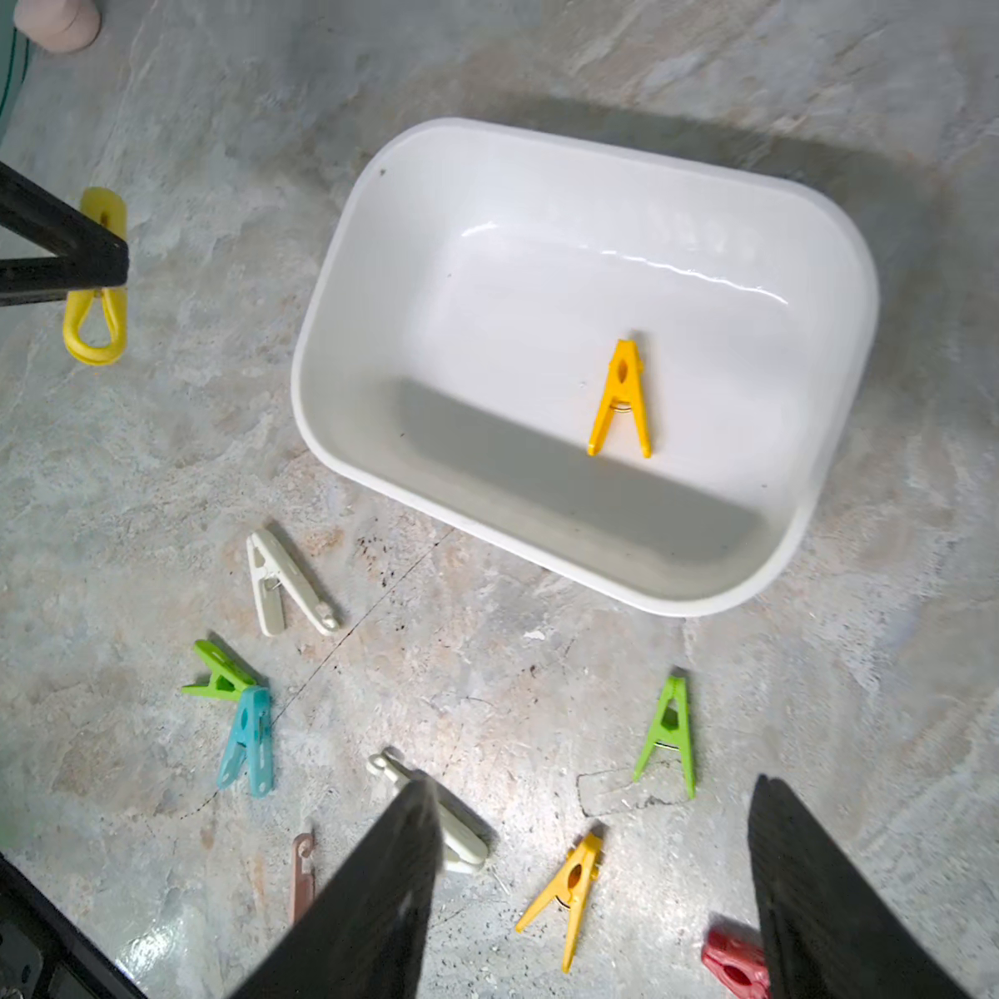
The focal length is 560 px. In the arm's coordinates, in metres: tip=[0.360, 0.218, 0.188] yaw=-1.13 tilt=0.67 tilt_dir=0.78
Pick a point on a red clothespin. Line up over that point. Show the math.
Red clothespin: at (731, 959)
Going straight down, the gripper lands at: (683, 669)
Gap right in the image ≈ 0.018 m
Gap up in the image ≈ -0.112 m
Image right, in the arm's axes = (cos(yaw), sin(yaw)) = (cos(-1.13), sin(-1.13)) = (0.427, -0.904)
Image up, in the arm's axes = (-sin(yaw), cos(yaw)) = (0.904, 0.427)
Move = gap right × image right + gap up × image up = 0.018 × (0.427, -0.904) + (-0.112) × (0.904, 0.427) = (-0.094, -0.064) m
New position = tip + move = (0.360, 0.218) + (-0.094, -0.064) = (0.266, 0.154) m
Length of the move = √((-0.094)² + (-0.064)²) = 0.114 m
Already lined up (within 0.02 m)? 0.114 ≥ 0.02, so no
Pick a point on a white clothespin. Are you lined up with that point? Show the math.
White clothespin: at (270, 564)
Going straight down, the gripper lands at: (683, 669)
Gap right in the image ≈ -0.232 m
Gap up in the image ≈ 0.047 m
Image right, in the arm's axes = (cos(yaw), sin(yaw)) = (cos(-1.13), sin(-1.13)) = (0.427, -0.904)
Image up, in the arm's axes = (-sin(yaw), cos(yaw)) = (0.904, 0.427)
Move = gap right × image right + gap up × image up = -0.232 × (0.427, -0.904) + 0.047 × (0.904, 0.427) = (-0.057, 0.230) m
New position = tip + move = (0.360, 0.218) + (-0.057, 0.230) = (0.303, 0.448) m
Length of the move = √((-0.057)² + 0.230²) = 0.237 m
Lined up (within 0.02 m)? 0.237 ≥ 0.02, so no
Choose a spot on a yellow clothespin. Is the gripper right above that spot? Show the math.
Yellow clothespin: at (570, 886)
Going straight down, the gripper lands at: (683, 669)
Gap right in the image ≈ -0.055 m
Gap up in the image ≈ -0.096 m
Image right, in the arm's axes = (cos(yaw), sin(yaw)) = (cos(-1.13), sin(-1.13)) = (0.427, -0.904)
Image up, in the arm's axes = (-sin(yaw), cos(yaw)) = (0.904, 0.427)
Move = gap right × image right + gap up × image up = -0.055 × (0.427, -0.904) + (-0.096) × (0.904, 0.427) = (-0.110, 0.009) m
New position = tip + move = (0.360, 0.218) + (-0.110, 0.009) = (0.250, 0.227) m
Length of the move = √((-0.110)² + 0.009²) = 0.110 m
Lined up (within 0.02 m)? 0.110 ≥ 0.02, so no
